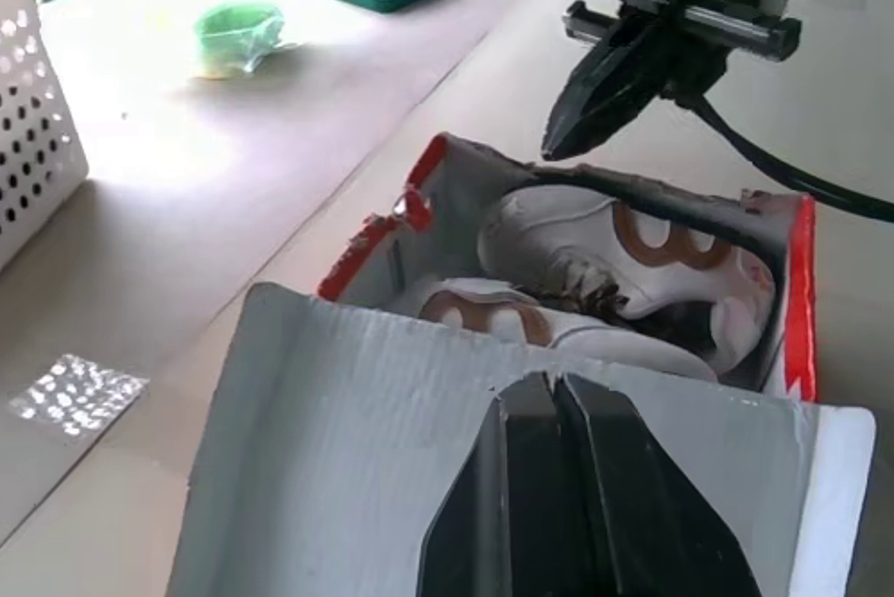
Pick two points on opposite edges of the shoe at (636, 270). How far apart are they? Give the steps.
True size ≈ 14.4 cm
Endpoints: (494, 209), (764, 325)
Size in pixels = √((764 − 494)² + (325 − 209)²) = 294 px
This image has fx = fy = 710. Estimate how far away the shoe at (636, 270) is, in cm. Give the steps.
Distance from the camera = focal length × true size / size in pixels = 710 × 14.4 / 294 = 34.8 cm
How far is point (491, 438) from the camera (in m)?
0.078
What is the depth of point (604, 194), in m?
0.347
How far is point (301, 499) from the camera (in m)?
0.251
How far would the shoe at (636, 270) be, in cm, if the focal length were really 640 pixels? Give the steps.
Distance from the camera = focal length × true size / size in pixels = 640 × 14.4 / 294 = 31.3 cm
